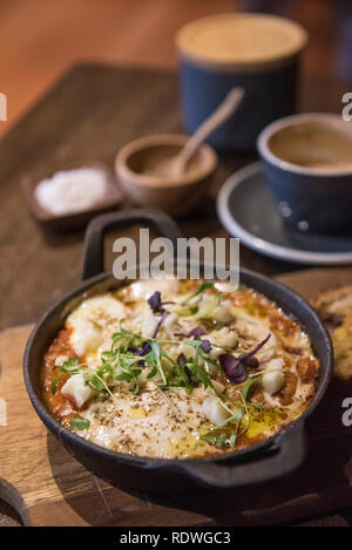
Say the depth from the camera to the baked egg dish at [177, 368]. 595 millimeters
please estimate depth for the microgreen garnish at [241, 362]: 600 millimeters
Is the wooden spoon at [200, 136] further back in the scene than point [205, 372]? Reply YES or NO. YES
